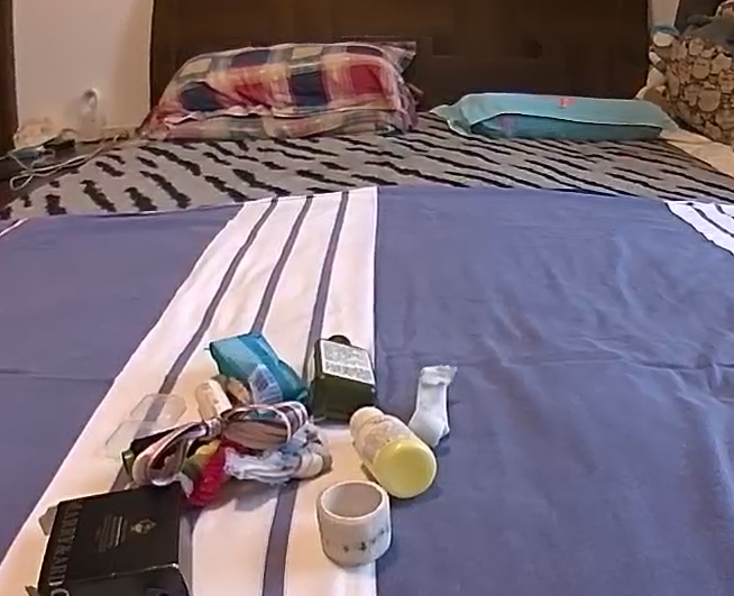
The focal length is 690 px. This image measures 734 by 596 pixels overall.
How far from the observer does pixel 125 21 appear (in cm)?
202.5

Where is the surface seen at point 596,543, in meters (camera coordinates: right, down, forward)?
(0.109, 0.117, 0.303)

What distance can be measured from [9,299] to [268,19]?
1.49m

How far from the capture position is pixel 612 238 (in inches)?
32.33

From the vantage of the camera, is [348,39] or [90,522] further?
[348,39]

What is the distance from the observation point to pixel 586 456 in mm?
372

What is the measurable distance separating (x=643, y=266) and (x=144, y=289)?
1.781 ft

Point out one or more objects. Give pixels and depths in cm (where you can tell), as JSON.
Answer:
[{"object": "small white cup", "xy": [352, 523], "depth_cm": 29.5}, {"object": "yellow-capped bottle", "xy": [395, 450], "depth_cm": 34.0}, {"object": "black box", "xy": [120, 549], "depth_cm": 29.2}, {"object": "blue packet", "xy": [249, 366], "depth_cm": 46.3}, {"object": "crumpled white scrap", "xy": [434, 397]}, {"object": "dark green box", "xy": [341, 375], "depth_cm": 43.5}]

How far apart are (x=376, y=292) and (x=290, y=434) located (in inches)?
11.35

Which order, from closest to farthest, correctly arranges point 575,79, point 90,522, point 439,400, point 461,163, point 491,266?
1. point 90,522
2. point 439,400
3. point 491,266
4. point 461,163
5. point 575,79

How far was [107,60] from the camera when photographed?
6.779 feet

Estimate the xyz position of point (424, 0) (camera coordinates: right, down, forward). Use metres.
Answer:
(0.144, -0.888, 1.917)

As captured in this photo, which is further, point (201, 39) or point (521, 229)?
point (201, 39)

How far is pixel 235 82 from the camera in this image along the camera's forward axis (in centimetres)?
167.7

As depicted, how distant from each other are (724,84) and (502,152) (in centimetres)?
68.1

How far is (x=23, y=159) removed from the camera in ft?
6.21

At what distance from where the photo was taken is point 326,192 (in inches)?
43.24

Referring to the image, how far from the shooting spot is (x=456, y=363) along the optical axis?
0.50m
